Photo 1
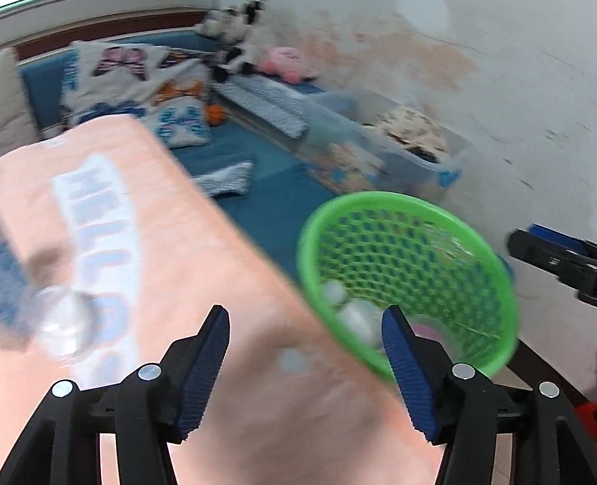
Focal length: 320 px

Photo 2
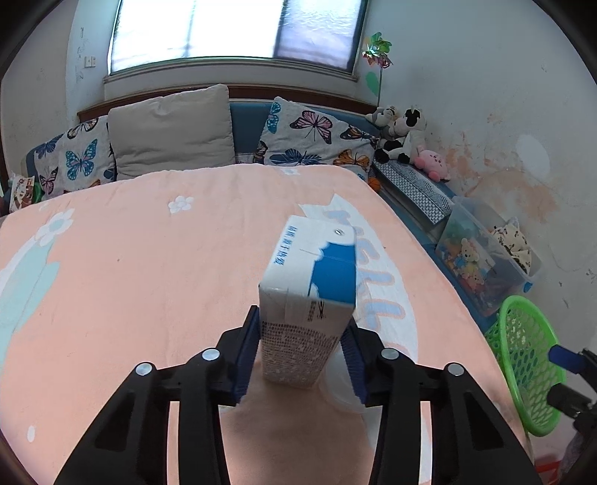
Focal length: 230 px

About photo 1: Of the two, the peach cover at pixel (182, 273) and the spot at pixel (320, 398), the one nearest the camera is the spot at pixel (320, 398).
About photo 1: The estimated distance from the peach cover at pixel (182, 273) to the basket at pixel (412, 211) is 0.311 m.
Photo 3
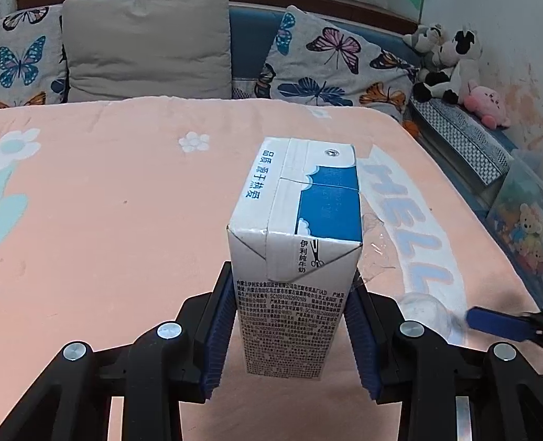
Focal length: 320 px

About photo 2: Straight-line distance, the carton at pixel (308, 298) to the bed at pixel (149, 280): 0.194 m.
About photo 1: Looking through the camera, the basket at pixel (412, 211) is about 0.419 m away.
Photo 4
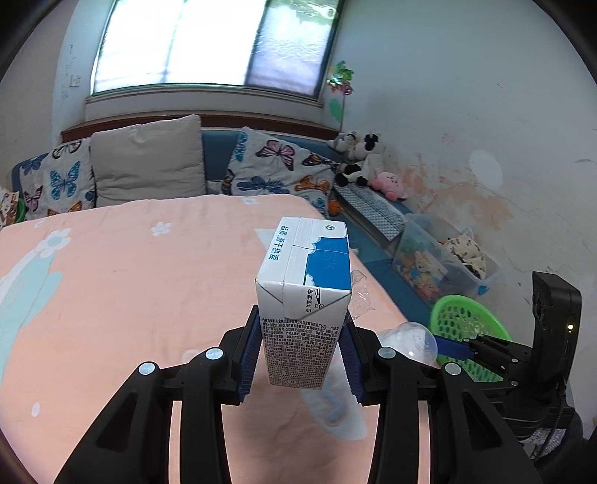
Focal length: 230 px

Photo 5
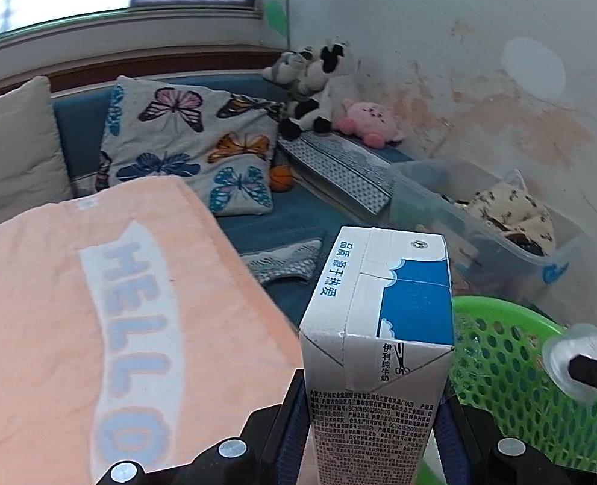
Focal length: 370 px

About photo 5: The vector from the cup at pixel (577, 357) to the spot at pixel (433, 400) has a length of 0.196 m.
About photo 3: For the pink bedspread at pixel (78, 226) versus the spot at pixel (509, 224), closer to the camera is the pink bedspread at pixel (78, 226).
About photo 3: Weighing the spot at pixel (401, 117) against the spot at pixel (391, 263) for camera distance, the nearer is the spot at pixel (391, 263).
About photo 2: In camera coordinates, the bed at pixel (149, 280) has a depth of 0.202 m.
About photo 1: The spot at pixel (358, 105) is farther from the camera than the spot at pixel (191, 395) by 0.943 m.
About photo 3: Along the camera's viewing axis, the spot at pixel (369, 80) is 1.070 m out.
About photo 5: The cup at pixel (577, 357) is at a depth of 0.197 m.
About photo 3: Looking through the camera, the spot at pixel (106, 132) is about 0.366 m away.
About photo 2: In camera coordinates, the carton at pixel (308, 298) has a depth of 0.090 m.
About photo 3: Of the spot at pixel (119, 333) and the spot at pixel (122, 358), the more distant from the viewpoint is the spot at pixel (119, 333).
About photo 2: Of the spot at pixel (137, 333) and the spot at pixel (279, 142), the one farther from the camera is the spot at pixel (279, 142).
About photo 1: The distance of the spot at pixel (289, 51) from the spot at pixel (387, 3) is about 0.431 m.
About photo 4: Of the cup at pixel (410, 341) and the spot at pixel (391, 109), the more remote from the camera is the spot at pixel (391, 109).
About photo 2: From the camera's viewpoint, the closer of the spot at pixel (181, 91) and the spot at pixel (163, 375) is the spot at pixel (163, 375).
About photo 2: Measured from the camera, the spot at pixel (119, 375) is 0.127 m away.
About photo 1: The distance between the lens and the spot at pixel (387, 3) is 0.770 m.
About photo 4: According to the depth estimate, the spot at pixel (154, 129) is 0.800 m from the camera.
